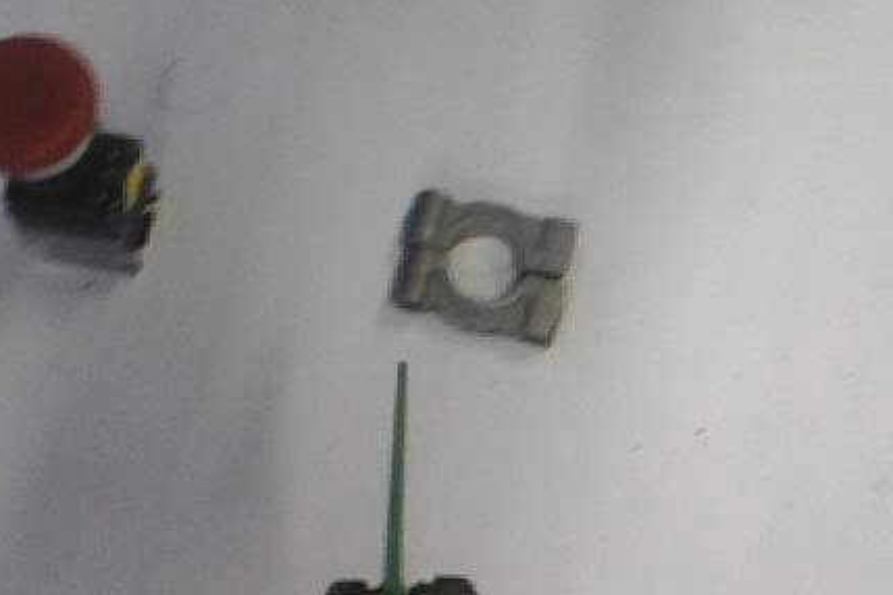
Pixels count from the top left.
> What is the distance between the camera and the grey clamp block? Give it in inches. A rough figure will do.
~12 inches.
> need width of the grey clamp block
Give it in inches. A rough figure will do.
~2 inches.
